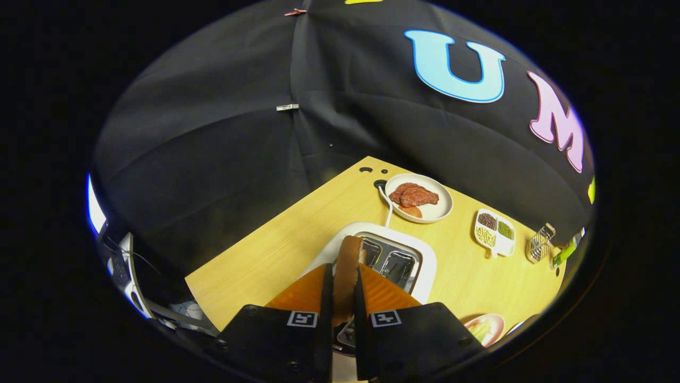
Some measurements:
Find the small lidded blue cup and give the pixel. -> No small lidded blue cup in view, so I can't say.
I'm trying to figure out if the point at <224, 283> or the point at <376, 291> is closer to the camera. Which? Use a full sentence. -> In the depth comparison of the point at <224, 283> and the point at <376, 291>, the closer one is the point at <376, 291>.
Is a plate in the frame? Return a boolean. -> true
Locate the white toaster with one point. -> <420, 260>
